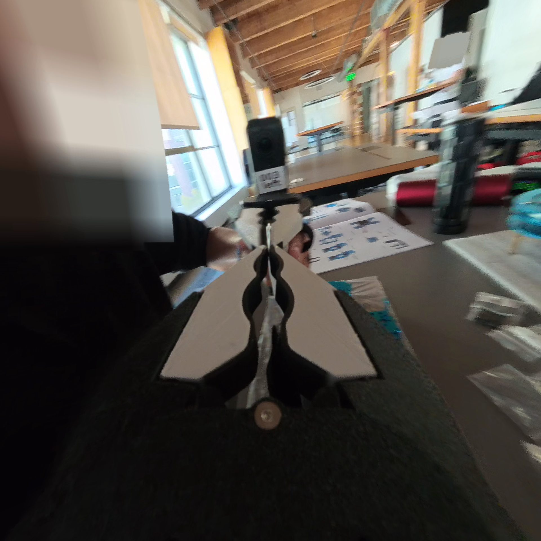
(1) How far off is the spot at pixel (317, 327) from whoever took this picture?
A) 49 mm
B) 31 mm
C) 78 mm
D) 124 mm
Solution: C)
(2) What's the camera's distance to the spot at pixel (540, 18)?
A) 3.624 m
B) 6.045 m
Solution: A)
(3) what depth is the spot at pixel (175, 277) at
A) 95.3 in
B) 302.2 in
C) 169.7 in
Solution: A)
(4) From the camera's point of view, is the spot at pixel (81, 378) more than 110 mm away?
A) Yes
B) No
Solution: A)
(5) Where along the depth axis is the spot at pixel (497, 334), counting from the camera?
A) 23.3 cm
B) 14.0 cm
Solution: A)
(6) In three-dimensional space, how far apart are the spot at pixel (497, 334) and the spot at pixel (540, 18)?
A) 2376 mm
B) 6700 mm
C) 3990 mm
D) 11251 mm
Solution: B)
